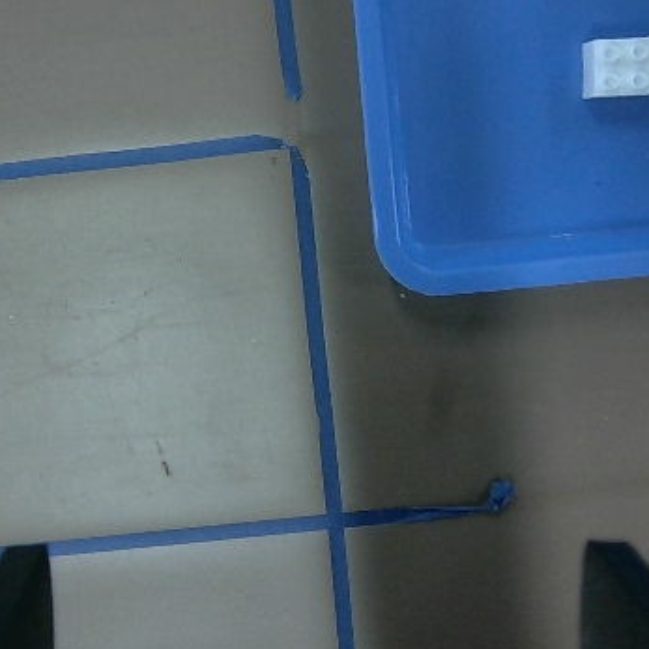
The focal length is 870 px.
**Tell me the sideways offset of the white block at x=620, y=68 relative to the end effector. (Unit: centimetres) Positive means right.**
+19.2

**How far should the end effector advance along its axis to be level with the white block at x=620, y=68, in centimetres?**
34.7

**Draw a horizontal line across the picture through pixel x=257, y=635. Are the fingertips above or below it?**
above

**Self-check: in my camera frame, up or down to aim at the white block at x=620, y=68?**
up

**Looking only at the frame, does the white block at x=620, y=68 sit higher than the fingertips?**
yes

